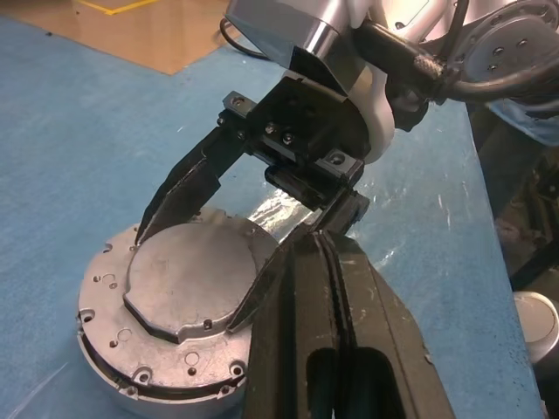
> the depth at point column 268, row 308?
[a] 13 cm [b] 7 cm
b
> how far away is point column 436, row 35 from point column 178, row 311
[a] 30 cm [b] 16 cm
b
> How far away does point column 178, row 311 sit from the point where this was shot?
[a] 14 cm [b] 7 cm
a
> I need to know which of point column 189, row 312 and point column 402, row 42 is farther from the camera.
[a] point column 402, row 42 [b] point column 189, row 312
b
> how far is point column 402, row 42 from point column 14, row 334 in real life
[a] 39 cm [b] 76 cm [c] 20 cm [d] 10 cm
c
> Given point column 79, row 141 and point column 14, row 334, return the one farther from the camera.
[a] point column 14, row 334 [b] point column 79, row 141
b
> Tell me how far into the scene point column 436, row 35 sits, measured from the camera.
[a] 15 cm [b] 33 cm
a
